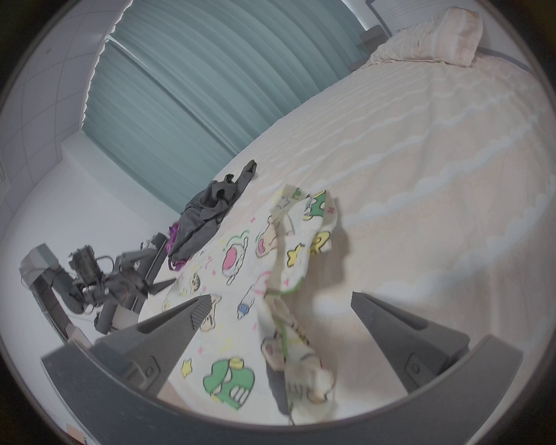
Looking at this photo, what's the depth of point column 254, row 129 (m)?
The camera is 1.34m from point column 254, row 129.
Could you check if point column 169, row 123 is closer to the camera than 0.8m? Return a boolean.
False
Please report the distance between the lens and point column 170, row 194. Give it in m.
It's about 1.95m away.
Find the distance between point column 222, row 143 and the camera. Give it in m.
I'd say 1.43m.
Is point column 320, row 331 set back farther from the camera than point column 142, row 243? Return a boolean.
False
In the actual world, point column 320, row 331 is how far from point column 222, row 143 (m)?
Looks like 1.74m.
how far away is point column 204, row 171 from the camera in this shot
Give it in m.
1.68m.
